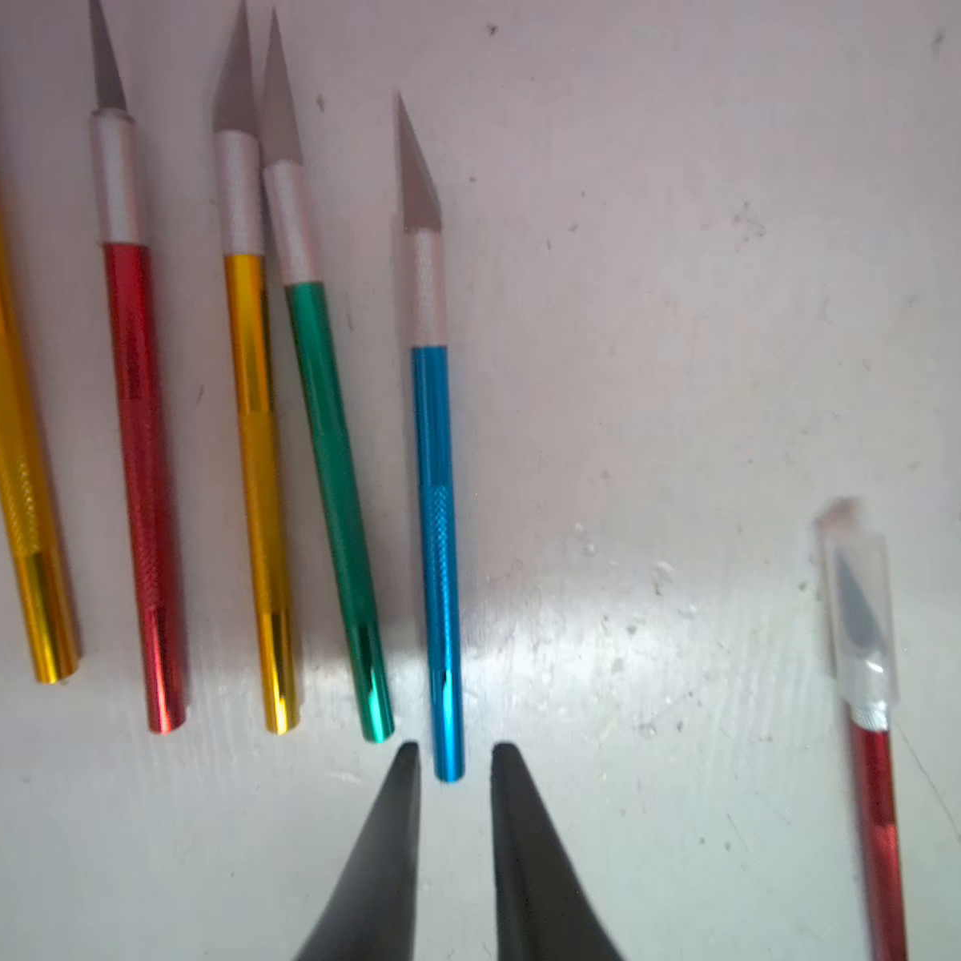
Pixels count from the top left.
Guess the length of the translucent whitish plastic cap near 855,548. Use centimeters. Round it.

5 cm

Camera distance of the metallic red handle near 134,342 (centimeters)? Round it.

10 cm

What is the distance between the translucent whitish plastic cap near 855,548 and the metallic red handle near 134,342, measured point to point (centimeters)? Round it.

17 cm

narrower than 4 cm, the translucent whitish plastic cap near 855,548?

yes

